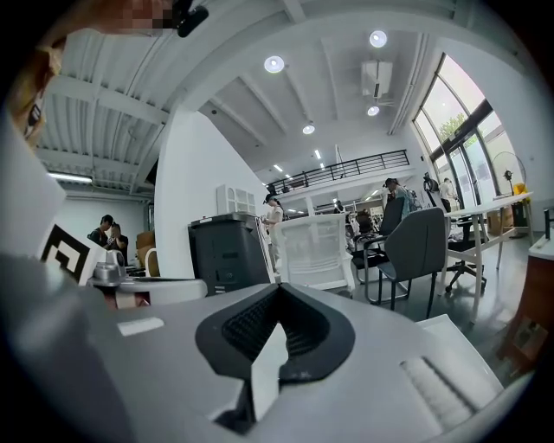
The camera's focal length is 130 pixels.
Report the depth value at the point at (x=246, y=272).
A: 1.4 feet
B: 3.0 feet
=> B
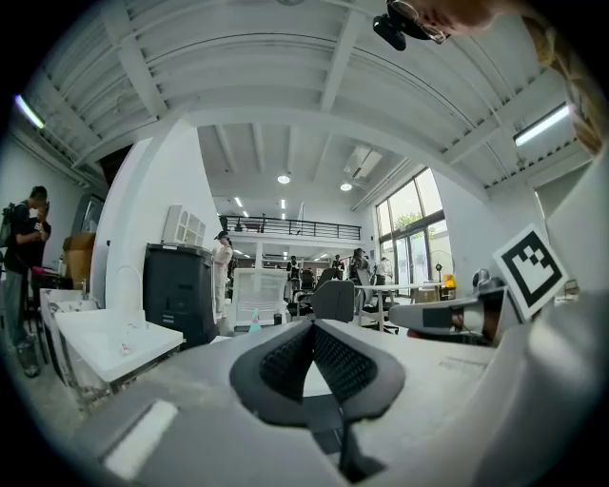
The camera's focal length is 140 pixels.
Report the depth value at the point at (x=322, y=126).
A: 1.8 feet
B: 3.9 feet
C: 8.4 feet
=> B
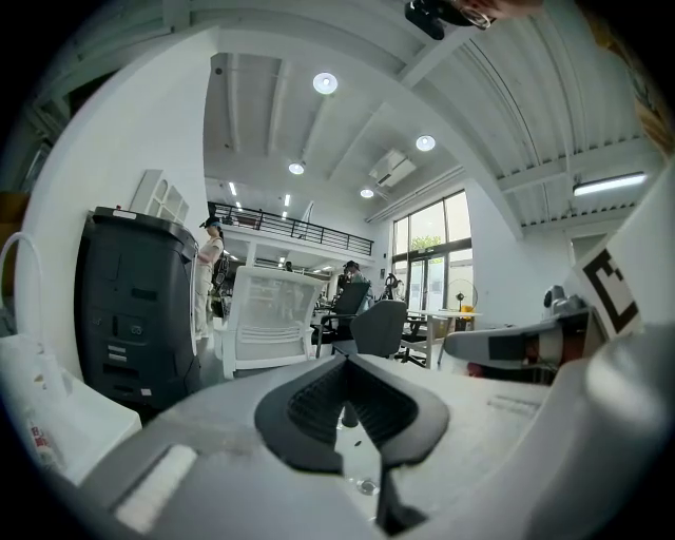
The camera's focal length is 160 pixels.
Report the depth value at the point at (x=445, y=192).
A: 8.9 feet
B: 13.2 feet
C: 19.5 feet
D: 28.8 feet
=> B
